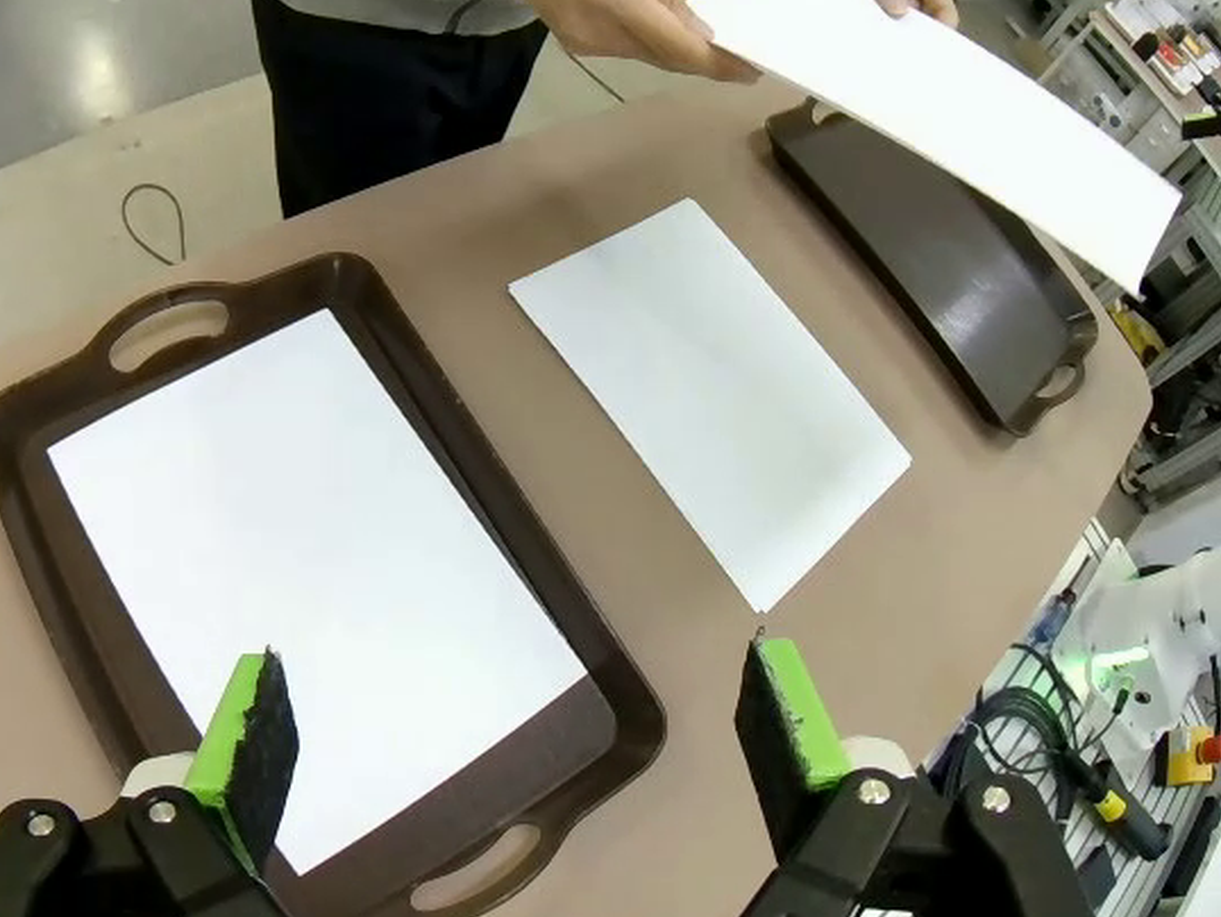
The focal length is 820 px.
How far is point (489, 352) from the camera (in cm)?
57.4
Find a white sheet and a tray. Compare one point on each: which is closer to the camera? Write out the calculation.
White sheet: pixel (747, 421), depth ≈ 60.1 cm
Tray: pixel (539, 779), depth ≈ 44.9 cm
Compare the depths: 44.9 < 60.1
Closer: tray
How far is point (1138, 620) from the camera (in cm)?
68.8
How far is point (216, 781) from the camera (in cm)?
9.7
